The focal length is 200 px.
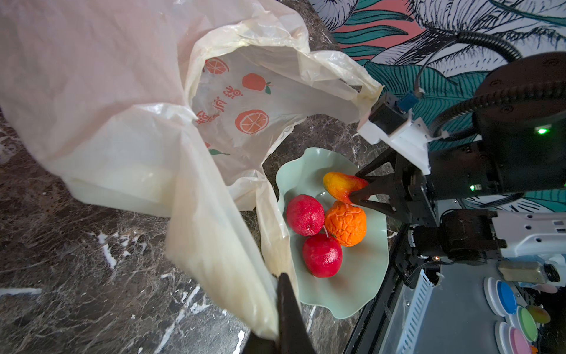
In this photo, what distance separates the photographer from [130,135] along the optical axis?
7.4cm

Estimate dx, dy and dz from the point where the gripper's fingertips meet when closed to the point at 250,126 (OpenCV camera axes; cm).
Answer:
(-3.6, -10.5, 16.6)

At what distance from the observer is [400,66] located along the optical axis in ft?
1.90

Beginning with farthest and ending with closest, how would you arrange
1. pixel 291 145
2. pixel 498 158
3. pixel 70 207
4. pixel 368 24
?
pixel 368 24 → pixel 291 145 → pixel 70 207 → pixel 498 158

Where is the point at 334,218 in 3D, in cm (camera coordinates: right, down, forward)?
(9.0, 6.9, 31.6)

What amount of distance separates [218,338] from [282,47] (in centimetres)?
31.2

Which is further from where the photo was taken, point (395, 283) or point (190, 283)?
point (395, 283)

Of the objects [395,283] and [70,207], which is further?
[395,283]

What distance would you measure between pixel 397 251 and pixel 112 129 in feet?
1.64

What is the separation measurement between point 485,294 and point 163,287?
776mm

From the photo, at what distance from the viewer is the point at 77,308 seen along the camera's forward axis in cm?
19.4

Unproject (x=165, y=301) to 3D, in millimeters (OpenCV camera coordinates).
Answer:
(-128, 138, 226)

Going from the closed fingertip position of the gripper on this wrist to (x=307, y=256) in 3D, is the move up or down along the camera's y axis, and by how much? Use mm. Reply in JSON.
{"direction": "down", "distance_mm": 64}

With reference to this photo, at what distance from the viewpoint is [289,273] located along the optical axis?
10.6 cm

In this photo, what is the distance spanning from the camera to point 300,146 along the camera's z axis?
0.40 metres

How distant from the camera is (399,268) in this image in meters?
0.41

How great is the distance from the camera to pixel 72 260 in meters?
0.20

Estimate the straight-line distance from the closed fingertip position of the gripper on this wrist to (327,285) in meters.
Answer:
0.23

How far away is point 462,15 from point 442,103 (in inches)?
7.37

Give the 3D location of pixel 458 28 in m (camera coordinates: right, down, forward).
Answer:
(0.429, -0.318, 0.470)

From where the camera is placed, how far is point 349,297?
0.28m

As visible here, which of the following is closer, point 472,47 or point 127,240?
point 127,240

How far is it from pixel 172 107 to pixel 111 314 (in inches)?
9.54

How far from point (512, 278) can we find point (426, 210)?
71.0 centimetres

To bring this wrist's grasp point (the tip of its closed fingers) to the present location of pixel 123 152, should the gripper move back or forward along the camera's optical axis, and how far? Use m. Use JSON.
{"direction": "back", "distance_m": 0.020}

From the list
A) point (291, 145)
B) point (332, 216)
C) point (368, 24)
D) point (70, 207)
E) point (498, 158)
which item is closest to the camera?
point (498, 158)

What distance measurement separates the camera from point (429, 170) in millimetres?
216
